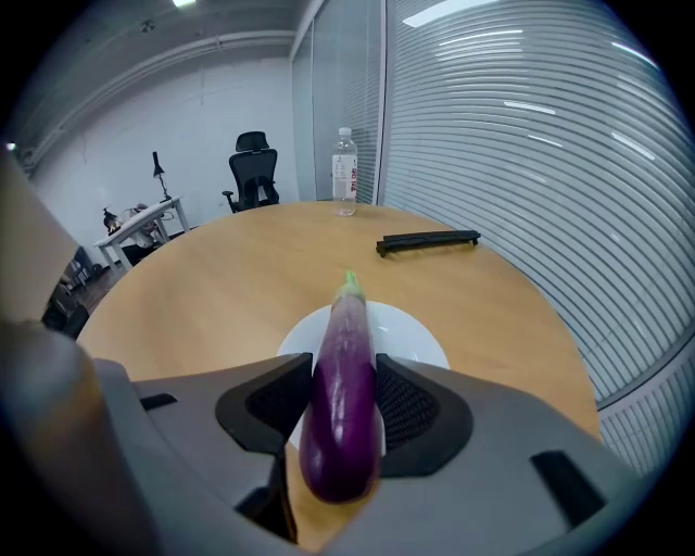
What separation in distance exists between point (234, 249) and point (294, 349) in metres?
0.28

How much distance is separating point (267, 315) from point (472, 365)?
0.24 metres

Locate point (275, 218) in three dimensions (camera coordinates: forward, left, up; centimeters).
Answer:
(45.4, 21.3, 16.5)

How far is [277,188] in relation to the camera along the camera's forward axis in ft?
8.21

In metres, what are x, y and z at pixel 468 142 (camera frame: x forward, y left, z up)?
(0.310, -0.332, 0.358)

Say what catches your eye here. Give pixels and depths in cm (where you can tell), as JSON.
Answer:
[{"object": "small white plate", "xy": [407, 331], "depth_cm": 16.6}, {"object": "water bottle", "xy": [344, 172]}, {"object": "long purple eggplant", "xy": [343, 402], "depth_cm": 7.6}, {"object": "black flat bar", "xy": [429, 241], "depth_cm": 30.3}]

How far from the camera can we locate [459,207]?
414mm

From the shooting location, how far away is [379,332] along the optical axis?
16.8 centimetres

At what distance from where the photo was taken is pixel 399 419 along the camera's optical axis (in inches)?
2.53

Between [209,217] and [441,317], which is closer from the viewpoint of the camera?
[441,317]

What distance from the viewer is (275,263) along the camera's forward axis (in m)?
0.27

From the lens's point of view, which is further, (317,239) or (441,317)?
(317,239)

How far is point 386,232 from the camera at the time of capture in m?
0.38

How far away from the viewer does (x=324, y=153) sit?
1191 mm

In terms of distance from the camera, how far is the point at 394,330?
0.17 m

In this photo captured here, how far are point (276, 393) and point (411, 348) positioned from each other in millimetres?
136

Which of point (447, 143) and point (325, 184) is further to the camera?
point (325, 184)

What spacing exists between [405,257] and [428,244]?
0.07 metres
